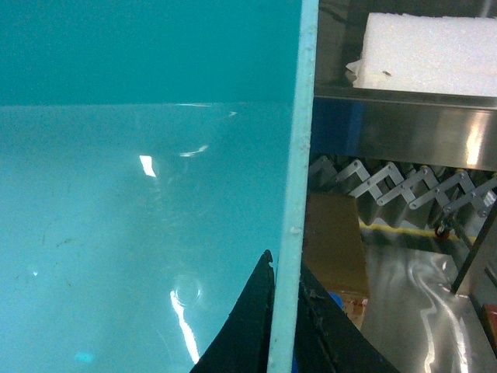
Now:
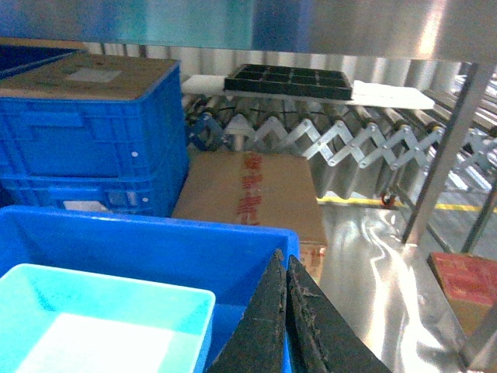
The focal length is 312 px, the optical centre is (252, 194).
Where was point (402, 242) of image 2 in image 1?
[452, 293]
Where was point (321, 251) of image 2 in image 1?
[363, 302]
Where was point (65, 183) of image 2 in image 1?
hidden
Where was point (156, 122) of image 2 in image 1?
hidden
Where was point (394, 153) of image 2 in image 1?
[447, 196]
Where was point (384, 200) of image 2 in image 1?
[438, 233]
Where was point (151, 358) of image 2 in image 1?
out of view
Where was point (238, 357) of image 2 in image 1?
on the gripper
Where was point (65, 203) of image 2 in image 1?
hidden
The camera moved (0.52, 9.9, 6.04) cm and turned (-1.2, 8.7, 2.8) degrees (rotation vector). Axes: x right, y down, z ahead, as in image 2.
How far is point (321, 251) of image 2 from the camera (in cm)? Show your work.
Match in image 1: (363, 302)
Lens distortion: small
With the camera's turn undone = (363, 302) rotated by (1.2, -8.7, -2.8) degrees = (316, 286)
Parallax in y = 286 − 251 = 35 px
Pixels from centre = 286 − 194 = 92 px
Depth = (focal length × move down − pixels from centre × move ahead) / parallax = (312 × 9.9 − 92 × 6.04) / 35 = (3088.8 − 555.68) / 35 = 2533.12 / 35 = 72.4 cm
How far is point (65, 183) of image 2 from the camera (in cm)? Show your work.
Match in image 1: hidden, so can't triangulate
Depth by eye ≈ 63.3 cm
